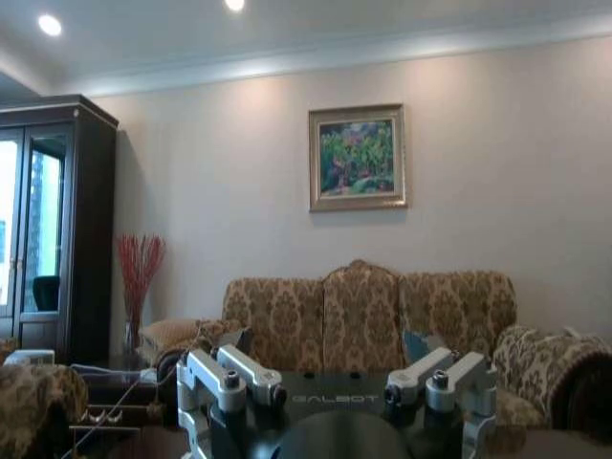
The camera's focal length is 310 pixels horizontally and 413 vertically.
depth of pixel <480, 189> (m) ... 2.37
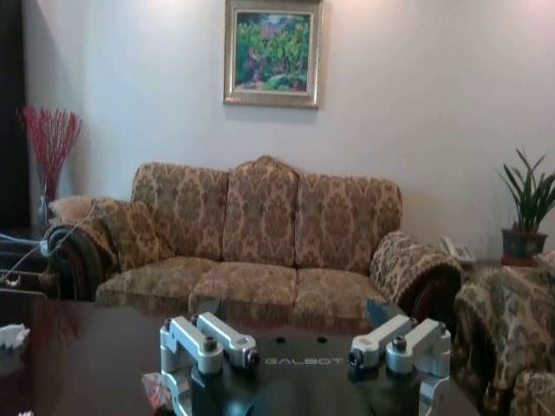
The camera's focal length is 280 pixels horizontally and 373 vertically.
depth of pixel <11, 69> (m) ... 2.32
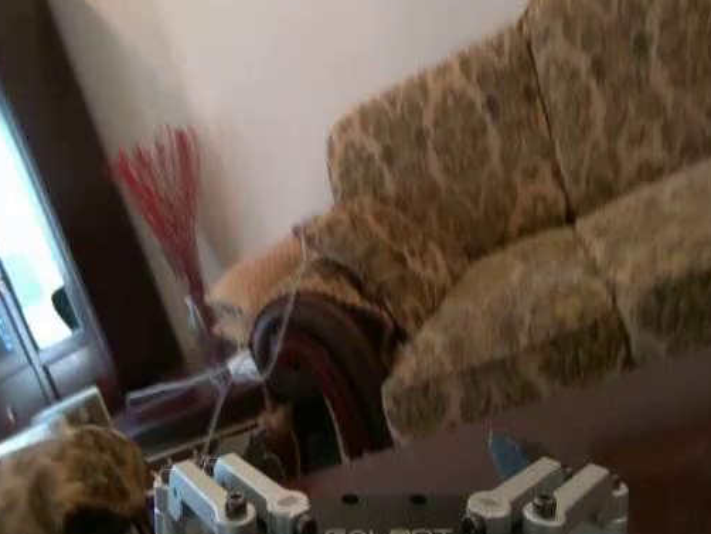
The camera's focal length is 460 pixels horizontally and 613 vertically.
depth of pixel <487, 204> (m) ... 1.46
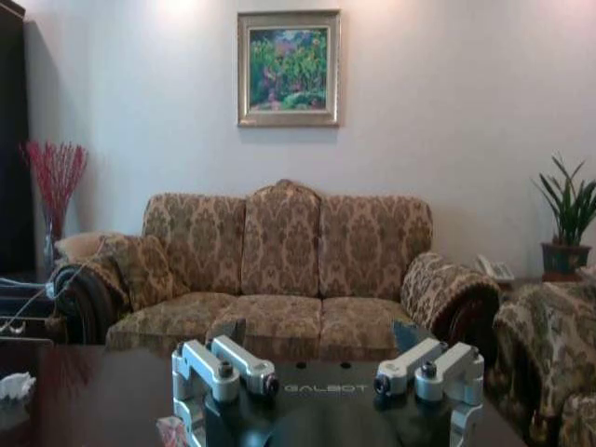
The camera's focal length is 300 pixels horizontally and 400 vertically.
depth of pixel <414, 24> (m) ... 2.23
